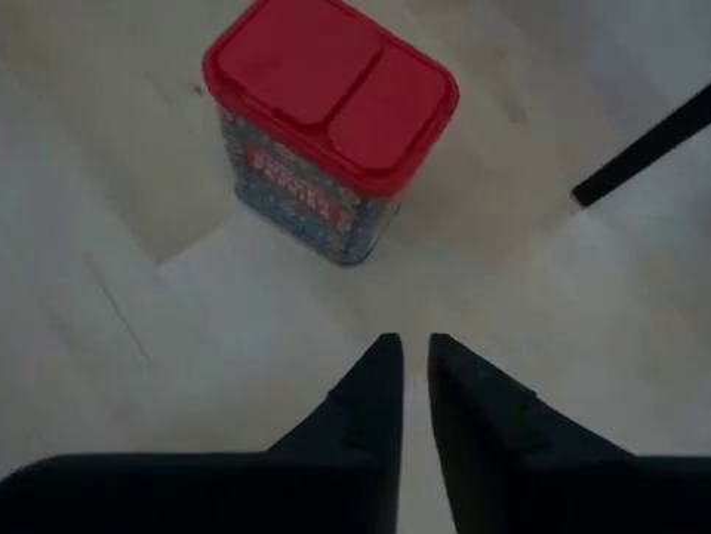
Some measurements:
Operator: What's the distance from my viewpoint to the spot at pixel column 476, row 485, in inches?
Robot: 2.8 inches
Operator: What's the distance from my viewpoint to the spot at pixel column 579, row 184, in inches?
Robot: 8.7 inches
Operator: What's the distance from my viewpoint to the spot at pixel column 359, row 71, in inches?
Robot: 5.2 inches
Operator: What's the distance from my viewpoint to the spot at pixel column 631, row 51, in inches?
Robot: 10.2 inches
